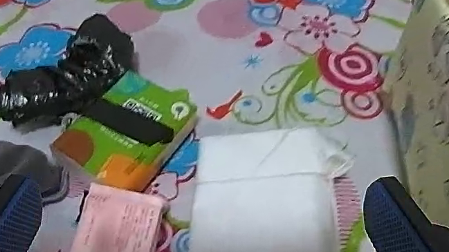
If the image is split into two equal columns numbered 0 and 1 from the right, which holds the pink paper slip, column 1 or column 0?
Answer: Column 1.
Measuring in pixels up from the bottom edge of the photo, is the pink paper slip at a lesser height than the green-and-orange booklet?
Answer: Yes.
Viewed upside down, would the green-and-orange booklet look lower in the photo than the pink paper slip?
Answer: Yes.
